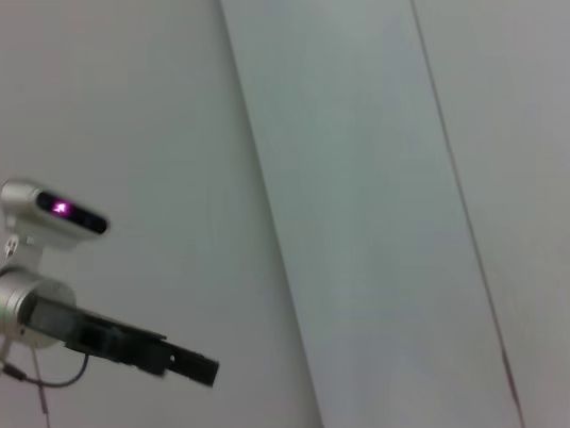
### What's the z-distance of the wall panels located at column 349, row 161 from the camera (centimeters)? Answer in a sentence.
The camera sees the wall panels located at column 349, row 161 at a depth of 76.5cm.

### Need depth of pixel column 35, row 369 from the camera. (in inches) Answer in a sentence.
Pixel column 35, row 369 is at a depth of 31.9in.

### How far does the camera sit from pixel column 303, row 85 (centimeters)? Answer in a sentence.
Pixel column 303, row 85 lies at roughly 82.0cm from the camera.

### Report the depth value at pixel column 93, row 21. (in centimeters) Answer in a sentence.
Pixel column 93, row 21 lies at roughly 87.9cm from the camera.

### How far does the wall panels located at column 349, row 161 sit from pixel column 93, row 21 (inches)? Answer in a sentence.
The straight-line distance between pixel column 93, row 21 and the wall panels located at column 349, row 161 is 16.2in.

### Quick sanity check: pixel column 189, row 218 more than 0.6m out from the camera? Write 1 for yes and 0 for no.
1

